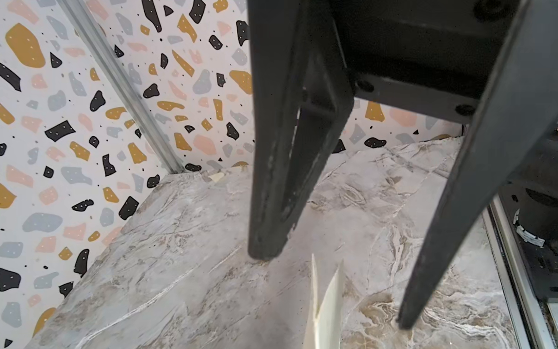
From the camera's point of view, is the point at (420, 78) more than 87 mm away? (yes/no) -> Yes.
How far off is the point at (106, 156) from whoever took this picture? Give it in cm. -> 74.3 cm.
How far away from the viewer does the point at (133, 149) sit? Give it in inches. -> 31.8 in.
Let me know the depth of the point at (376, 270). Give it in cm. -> 40.7 cm.
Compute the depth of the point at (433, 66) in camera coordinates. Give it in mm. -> 109 mm.
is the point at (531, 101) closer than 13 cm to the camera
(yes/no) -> Yes.
